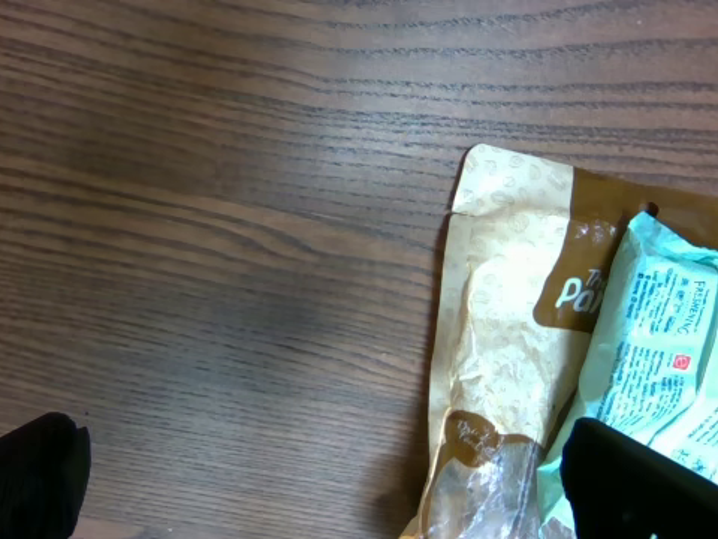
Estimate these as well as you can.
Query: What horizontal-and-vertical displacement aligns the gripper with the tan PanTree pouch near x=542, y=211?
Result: 9.0 cm to the right and 1.0 cm up, roughly.
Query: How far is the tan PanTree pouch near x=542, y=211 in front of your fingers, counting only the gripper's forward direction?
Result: That'd be 10.8 cm.
